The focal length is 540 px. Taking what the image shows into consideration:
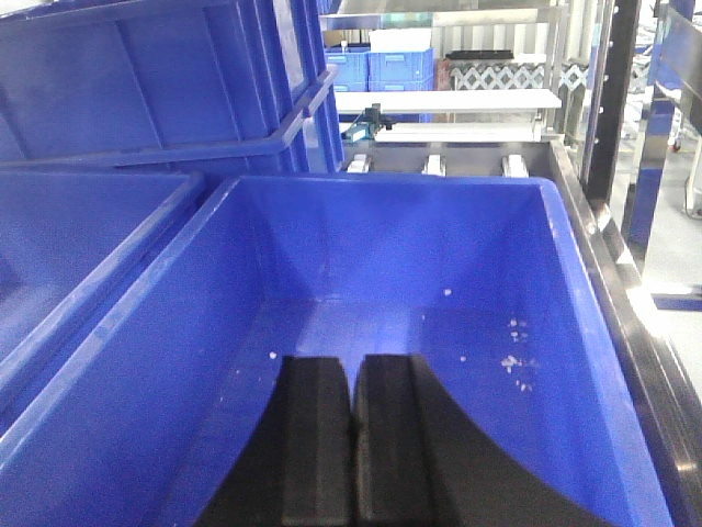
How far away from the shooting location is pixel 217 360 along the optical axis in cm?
54.7

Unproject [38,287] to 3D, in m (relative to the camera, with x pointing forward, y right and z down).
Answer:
(0.730, -0.413, 0.057)

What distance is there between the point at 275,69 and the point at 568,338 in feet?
1.43

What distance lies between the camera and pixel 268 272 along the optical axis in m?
0.65

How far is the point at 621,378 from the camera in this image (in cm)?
32.7

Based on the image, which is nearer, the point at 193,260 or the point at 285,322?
the point at 193,260

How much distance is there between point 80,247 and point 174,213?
21.8 centimetres

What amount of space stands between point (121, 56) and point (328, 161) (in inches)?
12.17

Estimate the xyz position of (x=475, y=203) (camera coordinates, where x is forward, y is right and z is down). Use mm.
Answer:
(564, 129, -42)

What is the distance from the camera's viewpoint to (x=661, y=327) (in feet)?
1.86

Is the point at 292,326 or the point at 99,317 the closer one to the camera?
the point at 99,317

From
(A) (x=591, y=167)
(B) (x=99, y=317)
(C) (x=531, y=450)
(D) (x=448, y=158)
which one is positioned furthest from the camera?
(D) (x=448, y=158)

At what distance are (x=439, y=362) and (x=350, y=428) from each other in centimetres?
49.1

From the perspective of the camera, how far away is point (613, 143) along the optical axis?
853 mm

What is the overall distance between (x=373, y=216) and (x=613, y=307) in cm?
27.6

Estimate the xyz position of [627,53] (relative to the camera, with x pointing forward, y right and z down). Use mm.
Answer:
(814, 409, -282)

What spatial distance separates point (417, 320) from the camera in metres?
0.62

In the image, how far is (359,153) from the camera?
3.183ft

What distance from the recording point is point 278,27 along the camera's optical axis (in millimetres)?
618

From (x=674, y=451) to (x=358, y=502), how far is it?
46.2 centimetres

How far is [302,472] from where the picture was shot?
0.262 feet

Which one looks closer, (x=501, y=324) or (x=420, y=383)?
(x=420, y=383)

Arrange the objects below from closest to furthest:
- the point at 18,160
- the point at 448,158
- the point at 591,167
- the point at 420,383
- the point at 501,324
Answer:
the point at 420,383 < the point at 501,324 < the point at 18,160 < the point at 591,167 < the point at 448,158
